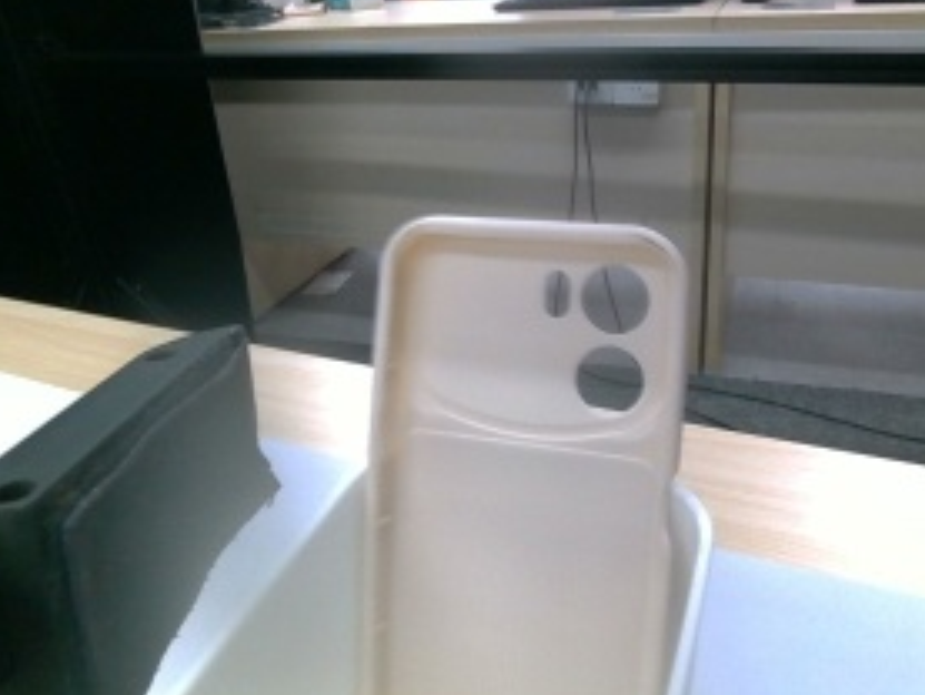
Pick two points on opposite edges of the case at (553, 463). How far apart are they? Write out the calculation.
True size ≈ 8.2 cm
Opposite edges: (372, 459), (673, 467)
Apparent size = sqrt((673 - 372)^2 + (467 - 459)^2) = 301 px
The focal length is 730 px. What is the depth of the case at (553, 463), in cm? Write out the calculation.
Distance from the camera = focal length * true size / apparent size = 730 * 8.2 / 301 = 19.9 cm
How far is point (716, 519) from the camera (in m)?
0.329
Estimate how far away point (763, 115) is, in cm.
127.4
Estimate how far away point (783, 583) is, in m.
0.269
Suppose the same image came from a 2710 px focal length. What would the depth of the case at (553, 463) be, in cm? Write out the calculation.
Distance from the camera = focal length * true size / apparent size = 2710 * 8.2 / 301 = 73.8 cm
